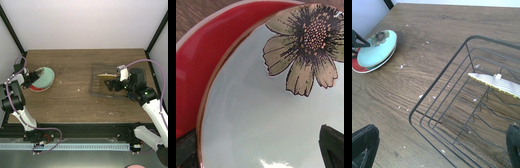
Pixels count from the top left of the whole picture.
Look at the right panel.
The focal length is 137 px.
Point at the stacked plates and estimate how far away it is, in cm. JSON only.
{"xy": [378, 52], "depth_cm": 56.4}
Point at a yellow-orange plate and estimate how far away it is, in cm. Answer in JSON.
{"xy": [511, 87], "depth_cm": 20.5}
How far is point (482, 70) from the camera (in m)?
0.405
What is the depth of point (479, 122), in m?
0.334
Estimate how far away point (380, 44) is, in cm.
58.0
